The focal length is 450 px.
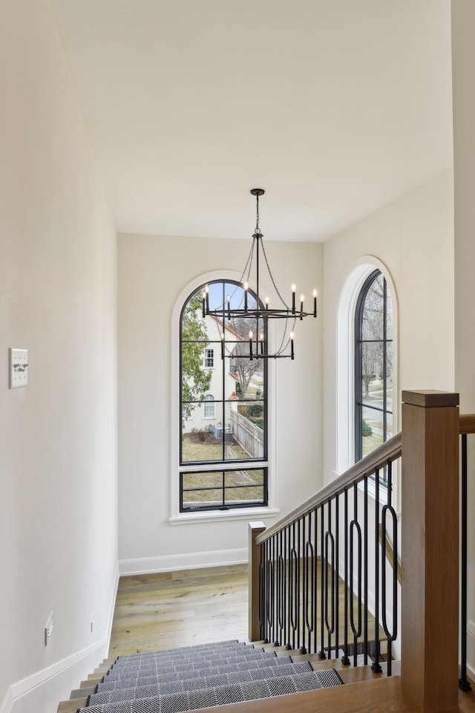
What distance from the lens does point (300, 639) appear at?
11.4 feet

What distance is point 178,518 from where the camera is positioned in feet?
15.0

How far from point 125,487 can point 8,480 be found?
11.5ft

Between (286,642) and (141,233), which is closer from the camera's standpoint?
(286,642)

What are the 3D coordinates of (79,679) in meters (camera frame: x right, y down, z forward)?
(-0.74, 1.51, 2.11)

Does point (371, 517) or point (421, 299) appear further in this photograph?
point (371, 517)

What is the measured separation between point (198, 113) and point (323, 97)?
62 cm

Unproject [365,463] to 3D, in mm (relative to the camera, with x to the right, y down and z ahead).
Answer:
(426, 355, 1497)

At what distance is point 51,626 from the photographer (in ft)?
5.33

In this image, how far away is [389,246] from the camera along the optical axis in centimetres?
353

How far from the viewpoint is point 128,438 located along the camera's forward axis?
14.7ft

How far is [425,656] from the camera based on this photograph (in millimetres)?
1145

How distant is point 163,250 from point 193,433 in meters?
1.91

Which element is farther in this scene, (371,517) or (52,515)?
(371,517)

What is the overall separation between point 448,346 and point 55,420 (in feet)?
7.77

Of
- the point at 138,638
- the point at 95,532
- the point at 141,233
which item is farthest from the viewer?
the point at 141,233

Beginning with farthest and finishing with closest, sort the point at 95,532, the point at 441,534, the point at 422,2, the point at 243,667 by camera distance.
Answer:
the point at 95,532 > the point at 243,667 > the point at 422,2 > the point at 441,534

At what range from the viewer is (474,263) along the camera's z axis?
138 centimetres

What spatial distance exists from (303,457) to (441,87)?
369 centimetres

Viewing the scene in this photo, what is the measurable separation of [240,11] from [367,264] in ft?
8.42

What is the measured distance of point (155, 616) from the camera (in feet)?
12.4

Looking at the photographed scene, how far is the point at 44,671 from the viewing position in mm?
1518

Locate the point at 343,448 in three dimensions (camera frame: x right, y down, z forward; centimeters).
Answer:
(107, 93, 454)
